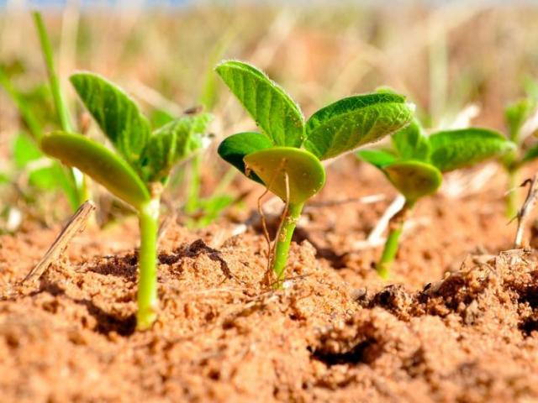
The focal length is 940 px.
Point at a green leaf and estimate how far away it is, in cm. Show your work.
Pixel: (97, 165)
Endpoints: (48, 134), (150, 197)
Size in the image = sqrt((150 - 48)^2 + (197 - 134)^2) = 120 px
True size ≈ 2.4 cm
Depth = focal length * true size / size in the image = 940 * 2.4 / 120 = 18.8 cm
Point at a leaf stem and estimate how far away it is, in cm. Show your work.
Pixel: (59, 102)
Endpoints: (37, 11), (84, 201)
Size in the image = sqrt((84 - 37)^2 + (201 - 11)^2) = 196 px
True size ≈ 6.4 cm
Depth = focal length * true size / size in the image = 940 * 6.4 / 196 = 30.7 cm
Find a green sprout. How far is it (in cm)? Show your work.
Pixel: (129, 164)
Endpoints: (107, 81), (152, 322)
Size in the image = sqrt((152 - 107)^2 + (322 - 81)^2) = 245 px
True size ≈ 5.1 cm
Depth = focal length * true size / size in the image = 940 * 5.1 / 245 = 19.6 cm
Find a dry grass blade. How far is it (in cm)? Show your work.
Pixel: (62, 240)
Endpoints: (23, 282), (92, 203)
Size in the image = sqrt((92 - 23)^2 + (282 - 203)^2) = 105 px
True size ≈ 2.5 cm
Depth = focal length * true size / size in the image = 940 * 2.5 / 105 = 22.4 cm
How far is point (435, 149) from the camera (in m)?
0.261
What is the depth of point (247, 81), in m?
0.207
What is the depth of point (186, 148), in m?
0.194
